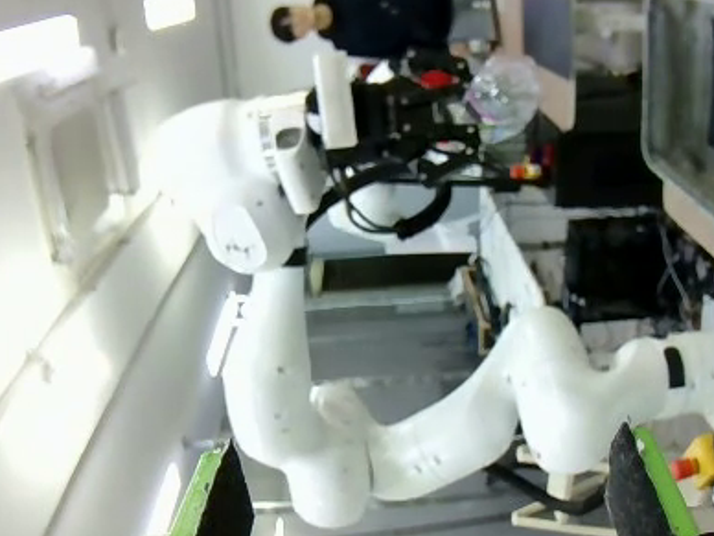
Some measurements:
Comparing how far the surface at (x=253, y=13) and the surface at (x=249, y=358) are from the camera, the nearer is the surface at (x=249, y=358).
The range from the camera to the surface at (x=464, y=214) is 10 ft.
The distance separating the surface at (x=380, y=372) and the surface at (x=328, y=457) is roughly 14 ft.
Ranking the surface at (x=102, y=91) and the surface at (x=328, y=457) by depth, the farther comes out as the surface at (x=102, y=91).
